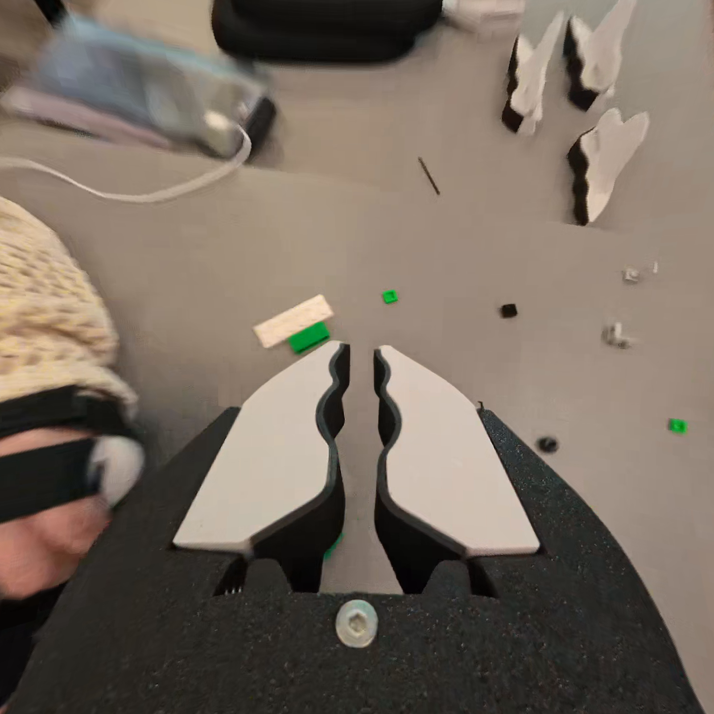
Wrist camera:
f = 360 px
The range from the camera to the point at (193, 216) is 25.8 cm.
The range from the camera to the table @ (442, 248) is 25.4 cm.
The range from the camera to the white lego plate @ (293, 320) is 23.3 cm.
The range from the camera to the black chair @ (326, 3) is 30.7 cm.
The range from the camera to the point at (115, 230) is 25.3 cm.
